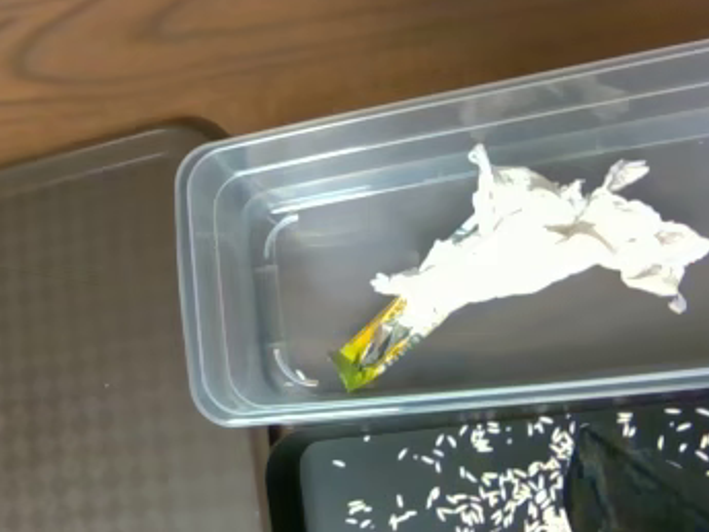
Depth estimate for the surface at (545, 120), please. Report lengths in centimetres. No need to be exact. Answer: It's about 35 cm away.
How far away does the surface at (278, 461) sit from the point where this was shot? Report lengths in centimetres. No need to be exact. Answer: Close to 38 cm.
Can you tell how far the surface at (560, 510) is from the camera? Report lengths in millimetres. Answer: It's roughly 362 mm from the lens.
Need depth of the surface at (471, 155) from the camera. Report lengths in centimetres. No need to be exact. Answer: It's 35 cm away.
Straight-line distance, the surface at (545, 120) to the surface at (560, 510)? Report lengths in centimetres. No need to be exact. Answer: approx 20 cm
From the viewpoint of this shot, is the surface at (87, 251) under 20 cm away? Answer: No.
